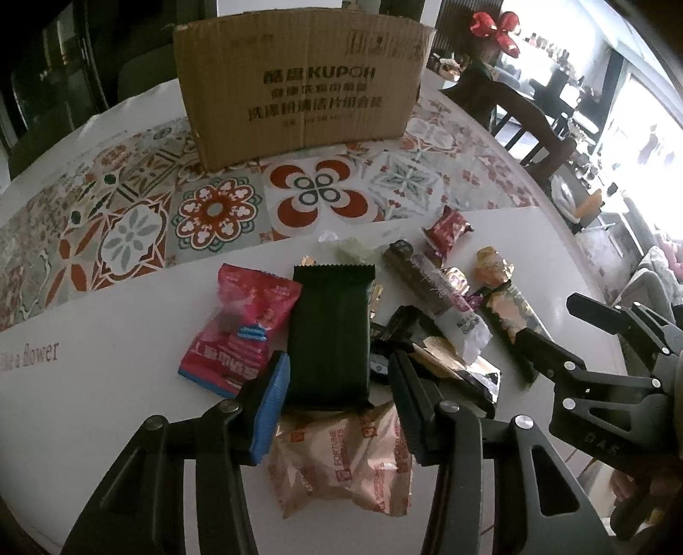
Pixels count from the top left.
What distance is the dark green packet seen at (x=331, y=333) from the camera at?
0.140 m
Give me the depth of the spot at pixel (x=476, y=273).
0.184 m
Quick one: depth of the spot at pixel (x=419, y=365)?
0.140 m
